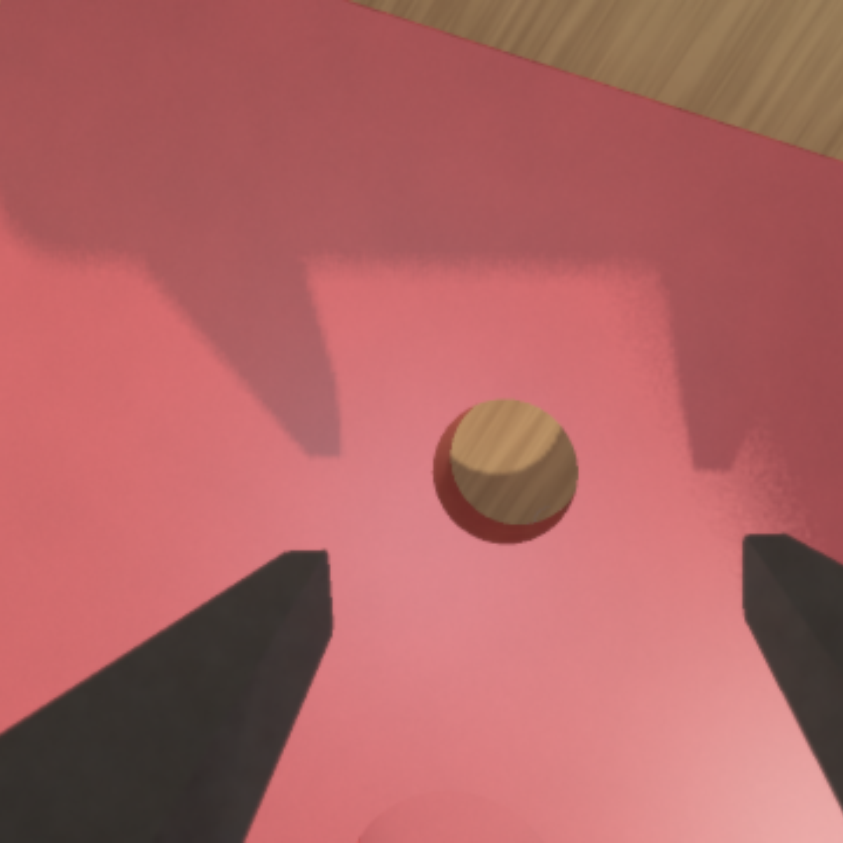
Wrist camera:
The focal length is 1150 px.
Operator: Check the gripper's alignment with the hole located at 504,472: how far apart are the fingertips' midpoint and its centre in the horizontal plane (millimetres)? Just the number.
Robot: 14
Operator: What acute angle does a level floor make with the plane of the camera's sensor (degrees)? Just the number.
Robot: 13
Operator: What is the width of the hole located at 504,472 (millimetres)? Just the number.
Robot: 25
